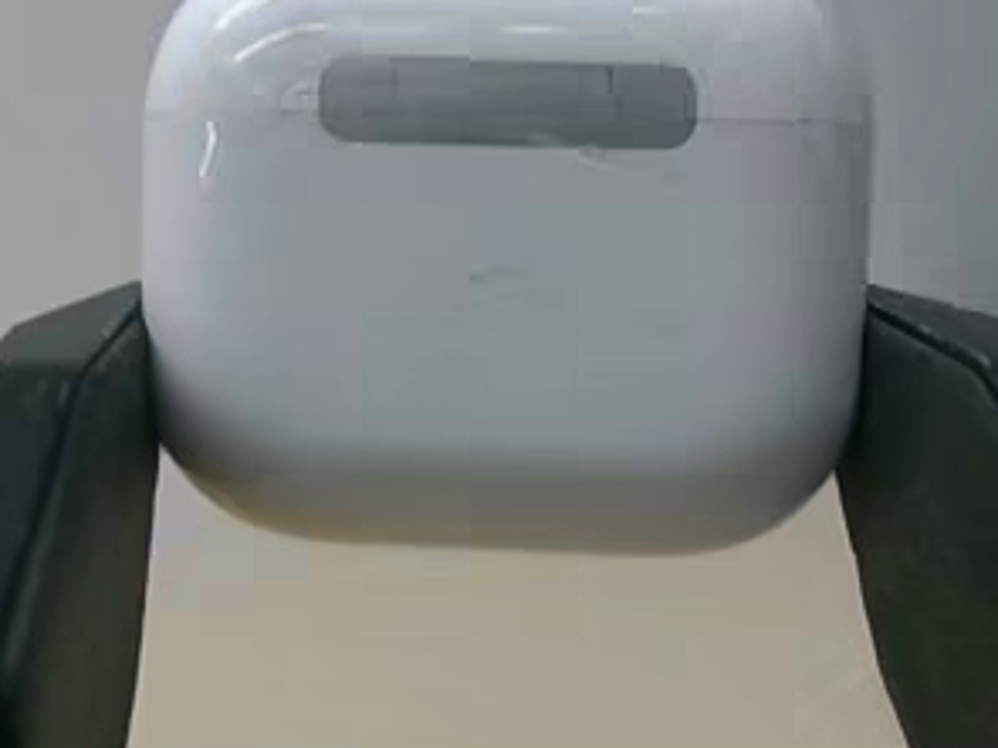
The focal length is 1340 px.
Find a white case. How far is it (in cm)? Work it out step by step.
Pixel: (509, 204)
Opposite edges: (146, 235), (863, 245)
Span in the image = √((863 - 146)² + (245 - 235)²) = 717 px
True span ≈ 4.8 cm
Distance from the camera = focal length · true span / span in the image = 1340 · 4.8 / 717 = 9.0 cm
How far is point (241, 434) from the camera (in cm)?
8.9
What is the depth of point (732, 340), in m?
0.085
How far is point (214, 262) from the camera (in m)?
0.089
